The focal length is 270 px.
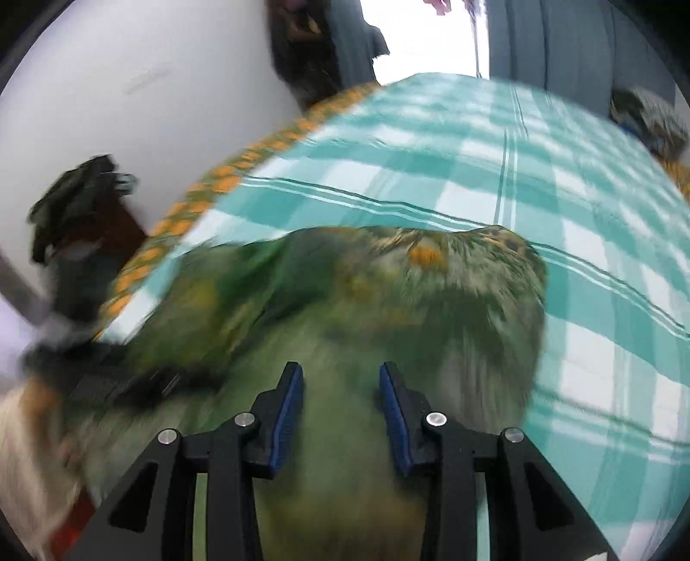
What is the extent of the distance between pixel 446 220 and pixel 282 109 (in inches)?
85.27

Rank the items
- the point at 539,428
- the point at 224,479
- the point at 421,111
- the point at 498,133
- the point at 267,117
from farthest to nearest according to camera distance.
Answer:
1. the point at 267,117
2. the point at 421,111
3. the point at 498,133
4. the point at 539,428
5. the point at 224,479

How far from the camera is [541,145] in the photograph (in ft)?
1.14

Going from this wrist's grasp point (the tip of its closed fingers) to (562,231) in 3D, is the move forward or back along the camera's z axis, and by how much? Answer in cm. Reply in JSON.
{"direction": "forward", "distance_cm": 10.9}

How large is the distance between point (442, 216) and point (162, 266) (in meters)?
0.43

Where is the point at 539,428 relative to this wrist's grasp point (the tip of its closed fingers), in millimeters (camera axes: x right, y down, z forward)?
(140, 56, 3)

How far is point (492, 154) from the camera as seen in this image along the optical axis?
0.34 metres

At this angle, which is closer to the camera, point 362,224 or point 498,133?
point 362,224

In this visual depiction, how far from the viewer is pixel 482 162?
0.34m

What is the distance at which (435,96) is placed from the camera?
55.0 cm

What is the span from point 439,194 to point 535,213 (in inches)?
5.31

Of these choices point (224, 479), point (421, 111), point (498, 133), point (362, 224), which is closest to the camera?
point (224, 479)

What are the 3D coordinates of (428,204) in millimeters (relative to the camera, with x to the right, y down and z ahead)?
(110, -119, 306)

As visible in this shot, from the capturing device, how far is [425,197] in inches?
12.35

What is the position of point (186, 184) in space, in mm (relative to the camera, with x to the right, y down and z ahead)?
(-978, -728, 1364)

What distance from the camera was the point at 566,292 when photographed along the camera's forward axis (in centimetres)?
19.1

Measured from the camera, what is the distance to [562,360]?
0.15 m

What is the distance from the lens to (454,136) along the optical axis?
1.299 ft

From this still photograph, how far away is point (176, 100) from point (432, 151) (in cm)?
160.7

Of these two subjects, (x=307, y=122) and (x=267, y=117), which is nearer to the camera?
(x=307, y=122)

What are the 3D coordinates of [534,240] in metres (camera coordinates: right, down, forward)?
(0.223, -0.068, 0.241)

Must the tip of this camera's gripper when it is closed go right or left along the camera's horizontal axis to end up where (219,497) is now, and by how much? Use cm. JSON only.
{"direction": "left", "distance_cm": 2.9}

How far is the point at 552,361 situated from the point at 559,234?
0.598 feet

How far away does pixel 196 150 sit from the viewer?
1.31 m

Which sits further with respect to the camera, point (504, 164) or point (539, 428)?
point (504, 164)

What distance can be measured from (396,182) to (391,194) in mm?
29

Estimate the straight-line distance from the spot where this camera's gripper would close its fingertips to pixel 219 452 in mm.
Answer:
79
